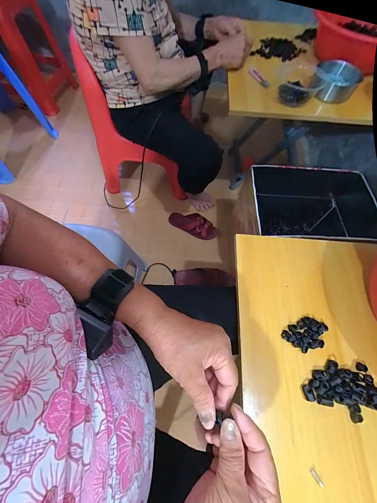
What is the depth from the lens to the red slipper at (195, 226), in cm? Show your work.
Opposite edges: (171, 213), (216, 236)
Physical size parallel to the image plane ≈ 23.4 cm
Apparent size = √((216 - 171)² + (236 - 213)²) = 51 px
Focal length ≈ 220 px
Depth = focal length × physical size / apparent size = 220 × 23.4 / 51 = 100.9 cm
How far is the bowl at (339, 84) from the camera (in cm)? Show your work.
Opposite edges: (315, 74), (362, 74)
Physical size parallel to the image plane ≈ 14.2 cm
Apparent size = 362 - 315 = 47 px
Depth = focal length × physical size / apparent size = 220 × 14.2 / 47 = 66.5 cm
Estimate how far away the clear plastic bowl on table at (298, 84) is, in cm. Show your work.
Opposite edges: (278, 83), (325, 83)
Physical size parallel to the image plane ≈ 14.1 cm
Apparent size = 325 - 278 = 47 px
Depth = focal length × physical size / apparent size = 220 × 14.1 / 47 = 66.0 cm
